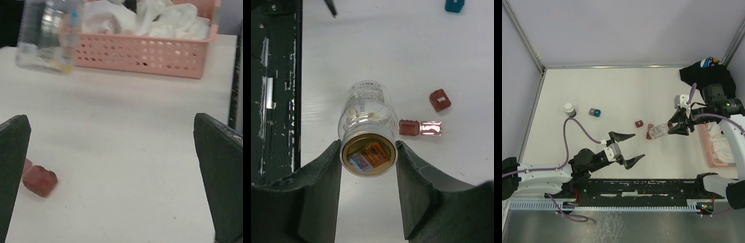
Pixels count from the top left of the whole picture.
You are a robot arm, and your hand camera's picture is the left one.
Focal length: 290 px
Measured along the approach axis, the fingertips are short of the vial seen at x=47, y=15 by 11.3 cm.
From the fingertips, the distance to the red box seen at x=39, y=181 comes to 25.3 cm.
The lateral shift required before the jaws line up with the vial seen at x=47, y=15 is 5.2 cm left.
